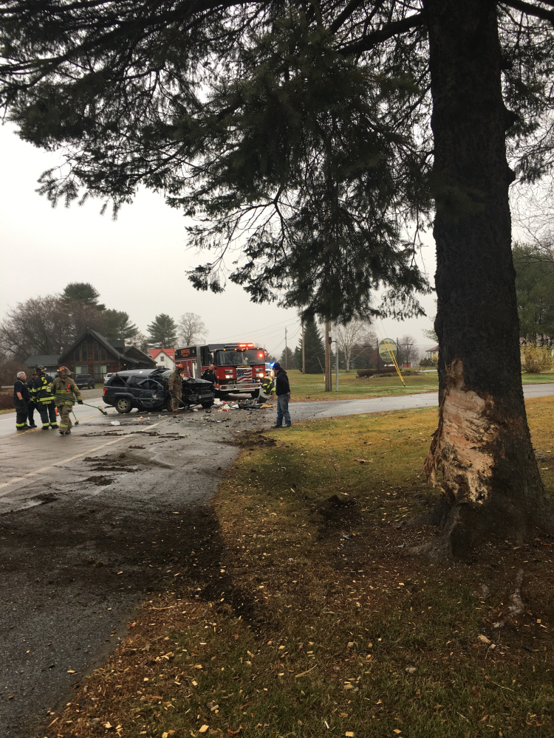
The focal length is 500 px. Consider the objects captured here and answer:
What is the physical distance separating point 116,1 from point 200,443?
28.7 ft

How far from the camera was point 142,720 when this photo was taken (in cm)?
264

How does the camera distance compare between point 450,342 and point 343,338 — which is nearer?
point 450,342

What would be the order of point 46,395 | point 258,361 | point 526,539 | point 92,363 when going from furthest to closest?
point 92,363 > point 258,361 > point 46,395 > point 526,539

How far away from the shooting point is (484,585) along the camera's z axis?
3619 mm

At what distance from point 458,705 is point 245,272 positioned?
5550 millimetres

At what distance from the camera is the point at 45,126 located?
5.29 metres

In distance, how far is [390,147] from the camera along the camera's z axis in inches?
173

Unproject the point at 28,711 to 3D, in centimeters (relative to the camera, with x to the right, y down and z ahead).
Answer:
(-134, 185, 271)

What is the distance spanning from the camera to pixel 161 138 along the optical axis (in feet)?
20.0

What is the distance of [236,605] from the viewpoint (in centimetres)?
386

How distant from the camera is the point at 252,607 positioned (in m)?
3.81

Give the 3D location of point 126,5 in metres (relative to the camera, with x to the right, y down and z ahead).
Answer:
(-1.55, -3.76, 5.20)

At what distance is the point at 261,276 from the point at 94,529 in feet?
12.6

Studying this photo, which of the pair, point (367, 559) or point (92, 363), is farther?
point (92, 363)

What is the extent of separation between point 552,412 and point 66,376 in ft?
44.5

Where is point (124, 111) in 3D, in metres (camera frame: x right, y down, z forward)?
(-1.88, -3.17, 6.20)

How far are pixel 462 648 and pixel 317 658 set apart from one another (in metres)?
0.89

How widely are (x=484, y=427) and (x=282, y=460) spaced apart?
5.46 m

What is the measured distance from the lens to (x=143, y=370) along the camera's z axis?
20.8m

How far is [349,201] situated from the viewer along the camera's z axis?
5.78 metres

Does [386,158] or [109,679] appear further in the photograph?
[386,158]

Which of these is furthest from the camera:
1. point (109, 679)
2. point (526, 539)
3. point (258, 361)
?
point (258, 361)
